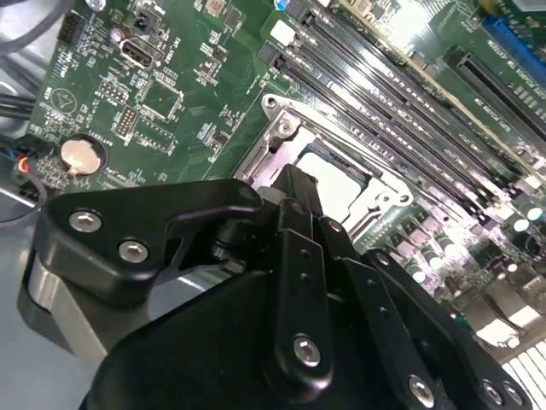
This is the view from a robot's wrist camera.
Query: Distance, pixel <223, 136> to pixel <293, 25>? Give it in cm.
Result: 6.3
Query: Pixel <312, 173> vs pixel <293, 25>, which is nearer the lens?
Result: pixel <293, 25>
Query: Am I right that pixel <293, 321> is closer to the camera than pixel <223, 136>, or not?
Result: Yes.
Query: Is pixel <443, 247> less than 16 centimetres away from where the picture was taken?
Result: No.
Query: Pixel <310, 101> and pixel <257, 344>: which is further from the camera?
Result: pixel <310, 101>
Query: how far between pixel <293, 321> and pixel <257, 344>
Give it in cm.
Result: 0.9
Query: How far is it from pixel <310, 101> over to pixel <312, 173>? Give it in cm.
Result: 3.8
